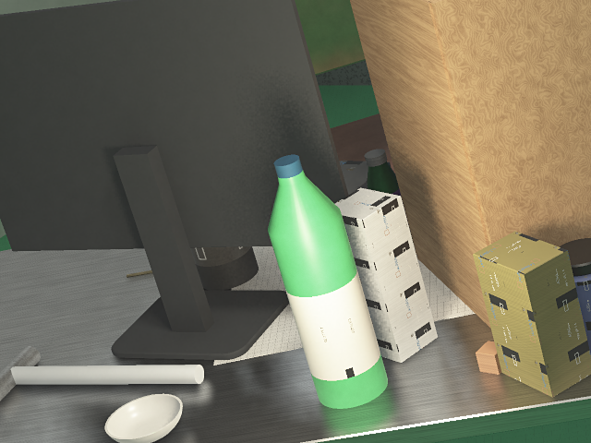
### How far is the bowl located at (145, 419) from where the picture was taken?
roughly 201 centimeters

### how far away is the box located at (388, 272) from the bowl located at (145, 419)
roughly 36 centimeters

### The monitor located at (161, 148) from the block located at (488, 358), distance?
roughly 52 centimeters

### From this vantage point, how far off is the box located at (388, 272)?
roughly 194 centimeters

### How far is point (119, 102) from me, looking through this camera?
roughly 208 centimeters

